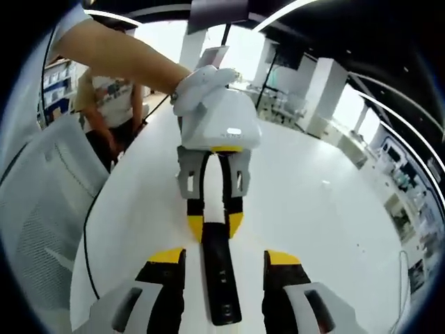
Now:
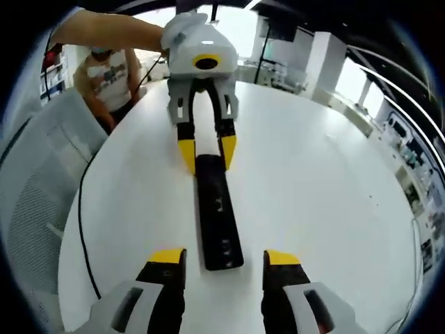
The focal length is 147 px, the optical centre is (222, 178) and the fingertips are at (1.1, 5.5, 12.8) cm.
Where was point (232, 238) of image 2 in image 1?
[233, 303]
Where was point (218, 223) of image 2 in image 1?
[222, 290]
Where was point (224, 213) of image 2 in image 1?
[227, 283]
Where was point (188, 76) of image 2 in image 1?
[203, 150]
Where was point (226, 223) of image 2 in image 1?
[228, 291]
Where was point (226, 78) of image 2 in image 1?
[240, 153]
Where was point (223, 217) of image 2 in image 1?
[226, 286]
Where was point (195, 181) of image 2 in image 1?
[200, 246]
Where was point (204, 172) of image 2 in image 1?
[211, 245]
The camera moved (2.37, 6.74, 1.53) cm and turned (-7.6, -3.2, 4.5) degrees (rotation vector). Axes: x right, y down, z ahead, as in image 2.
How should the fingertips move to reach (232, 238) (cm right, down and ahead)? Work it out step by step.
Match in image 1: (233, 303)
Lens distortion: too large to triangulate
Depth by eye ≈ 13.4 cm
Right of the camera ≈ 0.9 cm
Down from the camera ≈ 5.8 cm
From the fingertips = (right, down, depth) − fingertips = (0.9, 5.8, 13.4) − (1.1, 5.5, 12.8) = (-0.2, 0.3, 0.6) cm
Between the fingers? maybe
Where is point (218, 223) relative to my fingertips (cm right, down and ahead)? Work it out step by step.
Match in image 1: (222, 290)
Lens distortion: too large to triangulate
Depth by eye ≈ 14.4 cm
Right of the camera = (x − centre x) × depth ÷ focal length = (218 − 222) × 14.4 ÷ 147 = -0.4 cm
Down from the camera = (y − centre y) × depth ÷ focal length = (223 − 178) × 14.4 ÷ 147 = 4.4 cm
From the fingertips = (right, down, depth) − fingertips = (-0.4, 4.4, 14.4) − (1.1, 5.5, 12.8) = (-1.5, -1.1, 1.6) cm
Between the fingers? no
